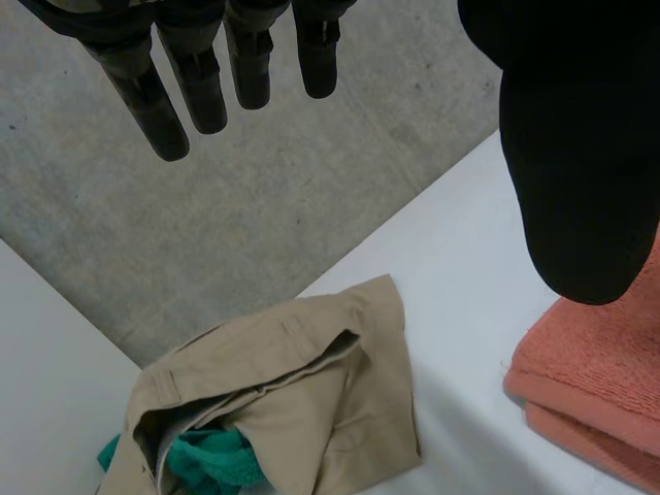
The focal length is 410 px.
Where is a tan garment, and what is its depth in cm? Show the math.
Position in the image: (288, 402)
Endpoints: (125, 415), (412, 379)
Span in the image = sqrt((412 - 125)^2 + (415 - 379)^2) = 289 px
Physical span ≈ 22.3 cm
Distance = focal length * physical span / span in the image = 410 * 22.3 / 289 = 31.6 cm
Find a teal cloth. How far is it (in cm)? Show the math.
Position in the image: (196, 458)
Endpoints: (167, 463), (256, 461)
Span in the image = sqrt((256 - 167)^2 + (463 - 461)^2) = 89 px
Physical span ≈ 6.3 cm
Distance = focal length * physical span / span in the image = 410 * 6.3 / 89 = 29.0 cm
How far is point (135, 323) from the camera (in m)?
0.663
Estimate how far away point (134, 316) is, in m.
0.661
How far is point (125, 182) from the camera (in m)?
0.621
